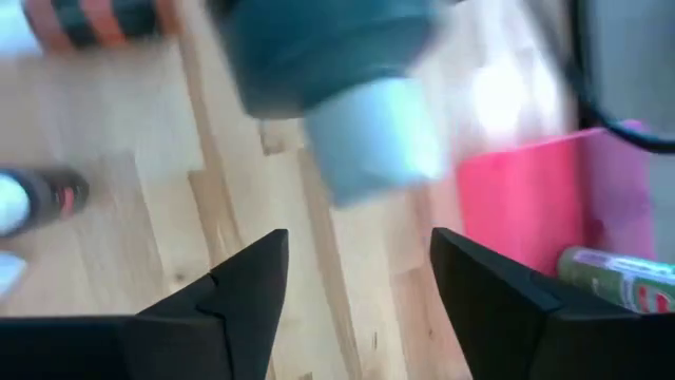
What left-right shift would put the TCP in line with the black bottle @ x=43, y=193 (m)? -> left: 0.15
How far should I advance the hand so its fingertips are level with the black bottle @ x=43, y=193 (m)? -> 0.05
